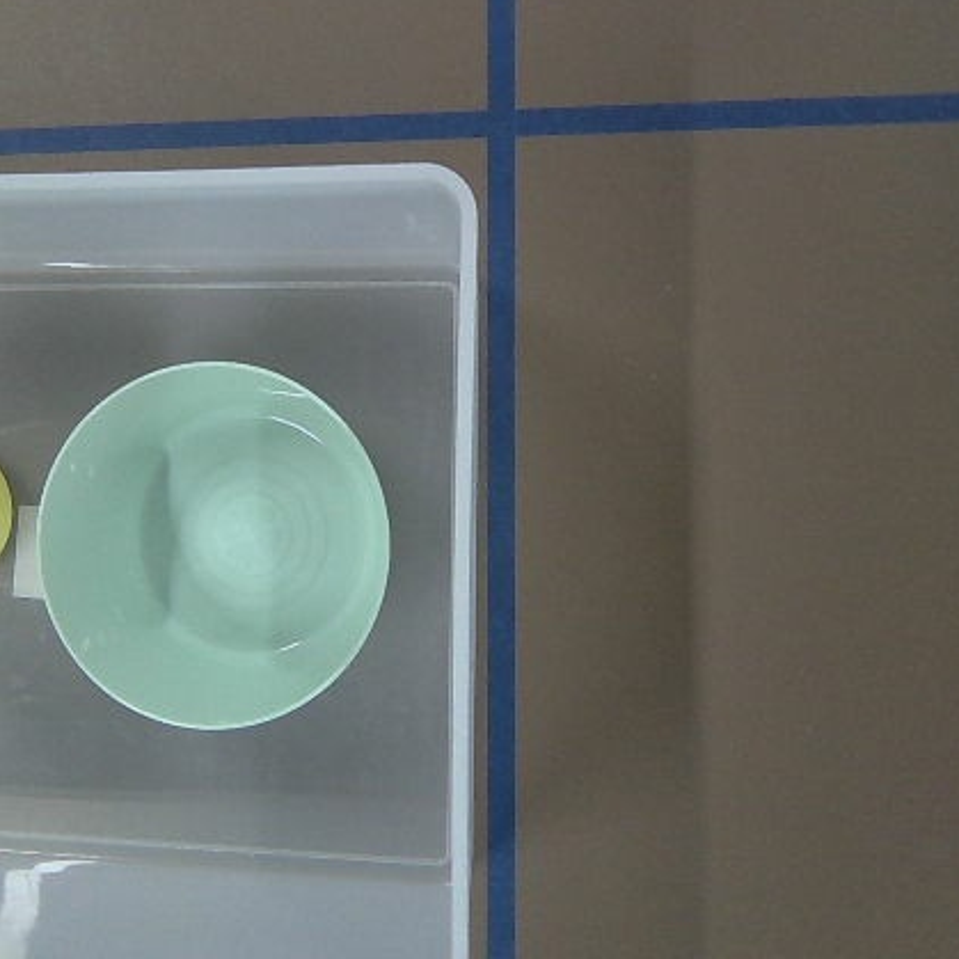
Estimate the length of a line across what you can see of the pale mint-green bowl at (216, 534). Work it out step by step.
Real size ≈ 12.2 cm
Edge pixels: (214, 362), (214, 728)
Size in the image = 728 − 362 = 366 px
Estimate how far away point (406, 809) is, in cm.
38.7
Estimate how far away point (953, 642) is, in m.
0.363
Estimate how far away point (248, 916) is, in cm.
37.0
